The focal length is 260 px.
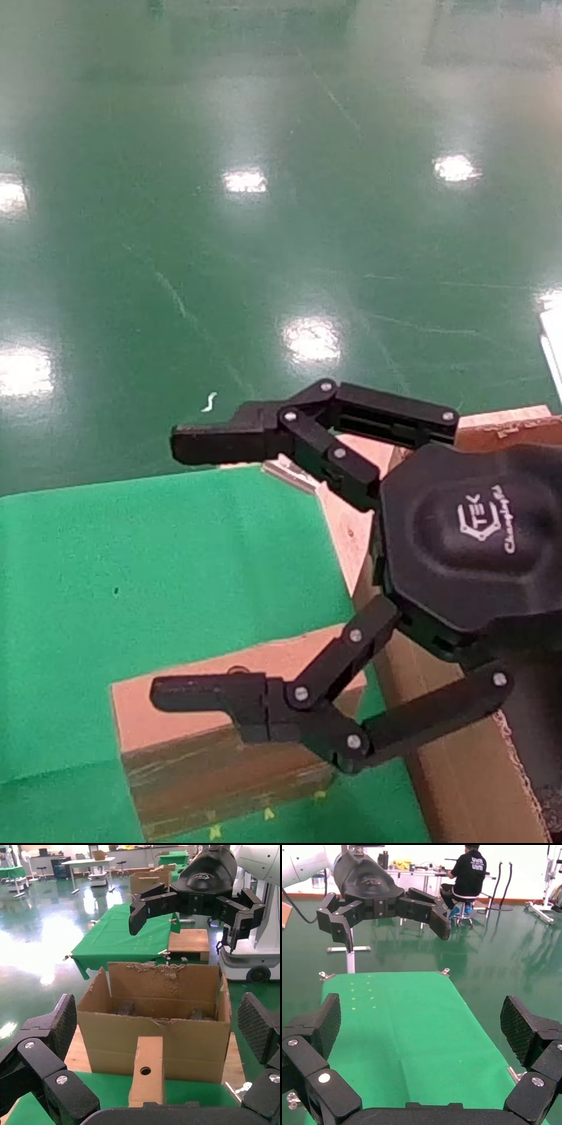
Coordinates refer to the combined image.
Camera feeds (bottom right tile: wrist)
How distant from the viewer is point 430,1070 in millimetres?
796

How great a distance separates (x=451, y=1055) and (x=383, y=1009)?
13.90 inches

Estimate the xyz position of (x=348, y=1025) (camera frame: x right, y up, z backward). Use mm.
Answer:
(-282, -156, -961)

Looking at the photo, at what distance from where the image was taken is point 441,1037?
921 mm

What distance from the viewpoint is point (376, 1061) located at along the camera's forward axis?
2.688ft

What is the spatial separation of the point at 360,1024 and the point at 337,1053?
0.162m

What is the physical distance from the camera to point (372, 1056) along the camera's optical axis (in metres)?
0.834

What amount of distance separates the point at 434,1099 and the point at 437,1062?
13.1cm

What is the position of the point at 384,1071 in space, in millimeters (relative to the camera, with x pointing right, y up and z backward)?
(-118, -271, -784)

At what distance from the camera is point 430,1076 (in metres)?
0.779

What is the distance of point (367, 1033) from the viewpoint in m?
0.927

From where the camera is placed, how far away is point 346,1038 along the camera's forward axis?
0.900 meters

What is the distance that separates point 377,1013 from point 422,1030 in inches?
8.03

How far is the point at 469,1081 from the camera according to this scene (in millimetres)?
765
